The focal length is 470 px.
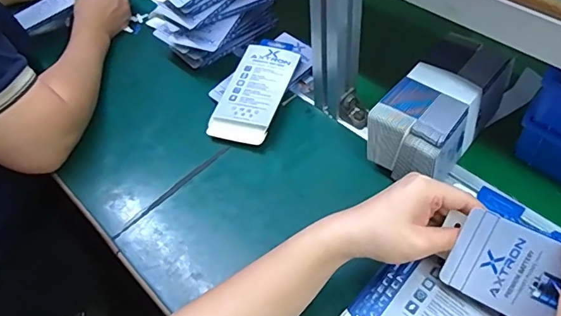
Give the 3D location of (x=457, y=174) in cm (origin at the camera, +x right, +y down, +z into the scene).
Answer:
(20.2, 1.8, 53.2)

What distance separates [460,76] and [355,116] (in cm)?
14.0

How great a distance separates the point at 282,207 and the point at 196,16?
0.907 feet

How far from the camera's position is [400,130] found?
478mm

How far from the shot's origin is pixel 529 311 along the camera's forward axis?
384 mm

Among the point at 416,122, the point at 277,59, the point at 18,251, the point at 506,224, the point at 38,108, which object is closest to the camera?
the point at 506,224

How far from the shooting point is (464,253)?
0.396m

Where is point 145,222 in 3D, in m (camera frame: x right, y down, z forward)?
(-0.152, 0.073, 0.537)

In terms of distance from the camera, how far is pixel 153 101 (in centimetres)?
65.3

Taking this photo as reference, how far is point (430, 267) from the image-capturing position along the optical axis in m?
0.438

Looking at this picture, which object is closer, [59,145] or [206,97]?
[59,145]

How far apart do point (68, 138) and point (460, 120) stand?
0.447m

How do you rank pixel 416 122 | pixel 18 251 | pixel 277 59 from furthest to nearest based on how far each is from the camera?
pixel 18 251 → pixel 277 59 → pixel 416 122

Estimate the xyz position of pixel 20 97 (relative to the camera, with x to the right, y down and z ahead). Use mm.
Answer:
(-287, -68, 520)

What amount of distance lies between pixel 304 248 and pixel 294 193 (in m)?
0.147

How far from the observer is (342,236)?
0.395 m

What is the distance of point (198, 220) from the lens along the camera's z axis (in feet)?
1.743

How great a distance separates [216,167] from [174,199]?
62 millimetres

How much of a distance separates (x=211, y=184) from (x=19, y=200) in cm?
32.4

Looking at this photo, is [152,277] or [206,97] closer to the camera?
[152,277]

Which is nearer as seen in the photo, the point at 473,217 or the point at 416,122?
the point at 473,217

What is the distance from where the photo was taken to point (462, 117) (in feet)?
1.573

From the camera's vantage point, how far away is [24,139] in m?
0.538
